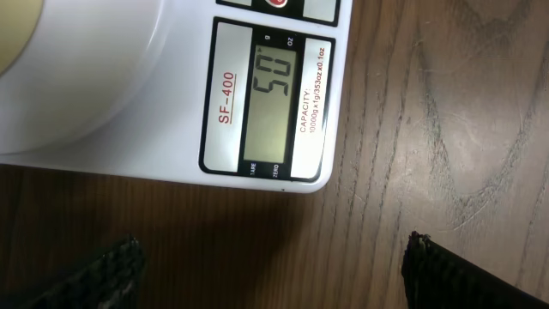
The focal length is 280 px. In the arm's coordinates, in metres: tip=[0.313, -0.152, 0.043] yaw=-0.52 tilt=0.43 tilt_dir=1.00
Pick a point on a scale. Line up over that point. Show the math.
Scale: pixel (172, 90)
Going straight down, the gripper lands at: (272, 215)
Gap right in the picture: about -0.044 m
Gap up in the picture: about 0.061 m
Picture right, in the arm's axes = (cos(yaw), sin(yaw)) = (cos(-0.52), sin(-0.52)) = (0.868, -0.497)
Picture up, in the arm's axes = (-sin(yaw), cos(yaw)) = (0.497, 0.868)
Move = gap right * picture right + gap up * picture up = -0.044 * (0.868, -0.497) + 0.061 * (0.497, 0.868) = (-0.008, 0.075) m
Target = tip + move = (0.313, -0.152) + (-0.008, 0.075) = (0.305, -0.077) m
Length of the move = sqrt((-0.008)^2 + 0.075^2) = 0.075 m
Lined up already (within 0.02 m)? 0.075 >= 0.02, so no
